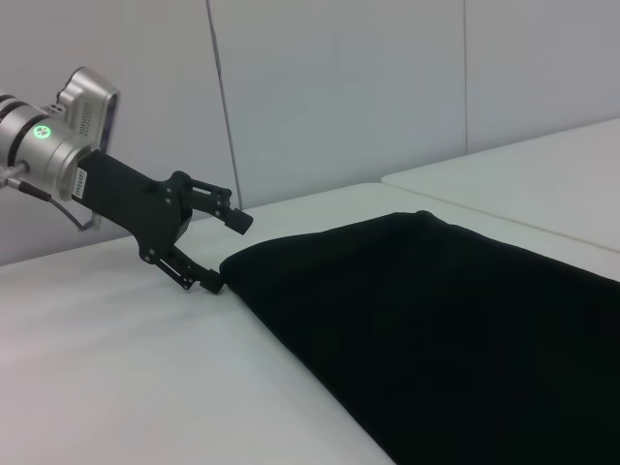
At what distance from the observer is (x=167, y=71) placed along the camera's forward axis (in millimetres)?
703

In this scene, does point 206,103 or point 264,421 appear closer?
point 264,421

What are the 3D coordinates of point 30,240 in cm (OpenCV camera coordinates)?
(-32.8, 0.8, 68.1)

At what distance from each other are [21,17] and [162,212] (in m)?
0.320

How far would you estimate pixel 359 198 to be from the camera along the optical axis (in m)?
0.770

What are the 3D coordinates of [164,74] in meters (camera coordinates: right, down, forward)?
(-0.181, -0.191, 0.703)

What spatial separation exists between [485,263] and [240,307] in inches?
8.29

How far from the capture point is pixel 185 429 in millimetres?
335

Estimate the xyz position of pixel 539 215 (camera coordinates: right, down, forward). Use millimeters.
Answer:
(234, -19, 621)

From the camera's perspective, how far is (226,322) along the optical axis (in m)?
0.462

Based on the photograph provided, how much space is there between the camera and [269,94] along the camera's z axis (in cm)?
76.7

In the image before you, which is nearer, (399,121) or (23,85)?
(23,85)

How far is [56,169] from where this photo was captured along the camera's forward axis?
46.1 centimetres

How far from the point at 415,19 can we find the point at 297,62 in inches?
7.46

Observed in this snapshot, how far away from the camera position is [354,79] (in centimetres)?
81.5

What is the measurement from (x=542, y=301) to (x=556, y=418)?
0.138 metres

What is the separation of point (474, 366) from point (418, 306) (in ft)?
0.288

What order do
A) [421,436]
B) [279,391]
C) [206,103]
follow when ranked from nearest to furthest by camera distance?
[421,436] < [279,391] < [206,103]

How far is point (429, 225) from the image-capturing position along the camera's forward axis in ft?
1.937

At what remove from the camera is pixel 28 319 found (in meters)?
0.508

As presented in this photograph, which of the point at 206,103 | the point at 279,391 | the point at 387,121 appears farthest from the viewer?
the point at 387,121

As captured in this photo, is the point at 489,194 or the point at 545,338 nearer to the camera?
the point at 545,338

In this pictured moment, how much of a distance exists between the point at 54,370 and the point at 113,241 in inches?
12.05
